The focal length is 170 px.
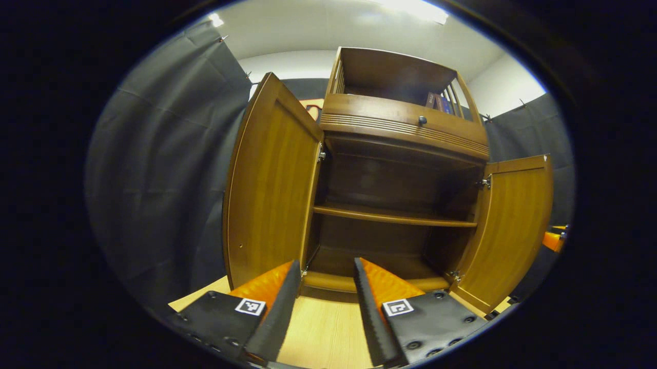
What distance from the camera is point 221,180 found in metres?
0.831

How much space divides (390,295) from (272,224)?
219 millimetres

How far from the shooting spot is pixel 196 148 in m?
0.595

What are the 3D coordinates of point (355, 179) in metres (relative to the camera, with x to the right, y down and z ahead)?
(0.133, -0.042, 0.753)

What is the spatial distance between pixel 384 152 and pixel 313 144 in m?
0.295

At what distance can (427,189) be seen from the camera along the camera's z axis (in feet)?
2.354

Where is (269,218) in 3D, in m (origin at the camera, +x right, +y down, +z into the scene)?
(-0.090, 0.056, 0.241)

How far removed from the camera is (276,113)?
202 millimetres

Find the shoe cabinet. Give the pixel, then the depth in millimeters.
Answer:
(400, 195), 733 millimeters

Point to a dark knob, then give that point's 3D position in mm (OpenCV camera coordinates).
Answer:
[422,120], at (272, -217, 379)

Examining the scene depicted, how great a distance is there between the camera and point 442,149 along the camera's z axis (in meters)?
0.389

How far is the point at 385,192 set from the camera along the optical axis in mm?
740

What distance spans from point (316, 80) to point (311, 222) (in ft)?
3.947

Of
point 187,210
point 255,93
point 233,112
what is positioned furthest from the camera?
point 233,112

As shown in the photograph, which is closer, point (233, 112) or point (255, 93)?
point (255, 93)

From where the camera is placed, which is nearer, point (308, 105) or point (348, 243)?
point (348, 243)

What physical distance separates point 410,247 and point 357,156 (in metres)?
0.596

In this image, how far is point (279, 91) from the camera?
19.1 centimetres

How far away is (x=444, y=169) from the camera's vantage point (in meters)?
0.640
